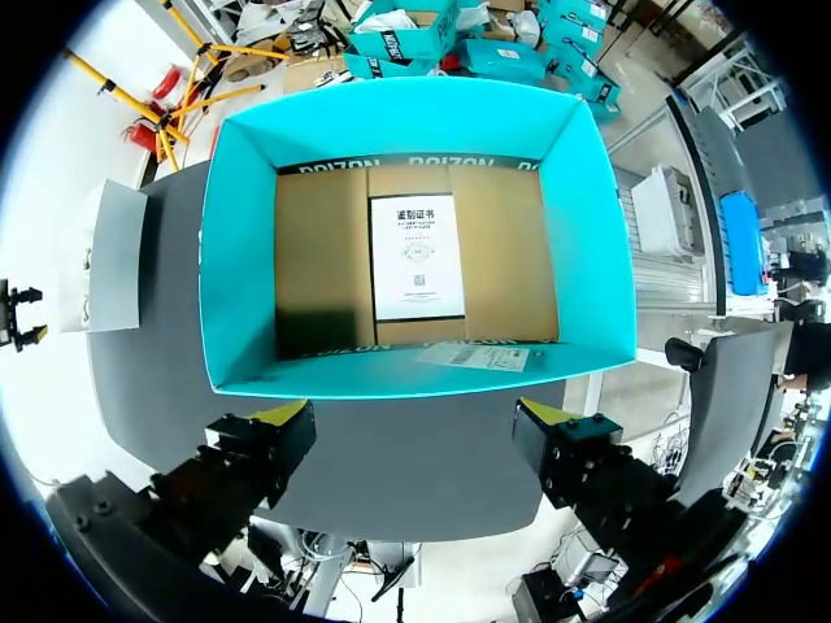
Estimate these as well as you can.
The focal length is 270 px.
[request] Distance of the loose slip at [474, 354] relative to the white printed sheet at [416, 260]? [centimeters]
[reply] 14.7 centimeters
